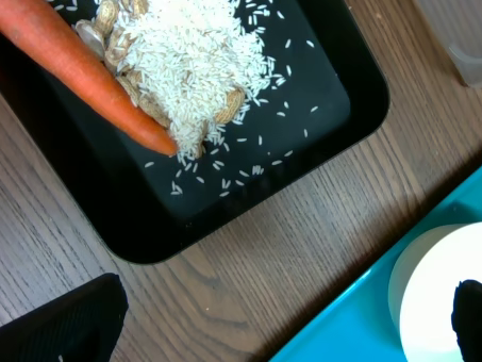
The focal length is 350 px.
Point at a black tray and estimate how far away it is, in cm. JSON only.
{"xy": [151, 223], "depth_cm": 22.7}
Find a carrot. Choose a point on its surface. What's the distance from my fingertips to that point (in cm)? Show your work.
Where the fingertips would meet: pixel (287, 293), depth ~ 9.5 cm
Carrot: pixel (16, 10), depth ~ 18.1 cm
Ahead = object depth - fingertip depth = 18.1 - 9.5 = 8.6 cm
Right of the fingertips ~ -14.4 cm
Down from the fingertips ~ -11.9 cm
Total distance = sqrt(ahead**2 + right**2 + down**2) = sqrt(8.6**2 + (-14.4)**2 + (-11.9)**2) = 20.6 cm
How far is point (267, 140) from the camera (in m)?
0.236
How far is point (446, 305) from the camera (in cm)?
21.4
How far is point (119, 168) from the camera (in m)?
0.222
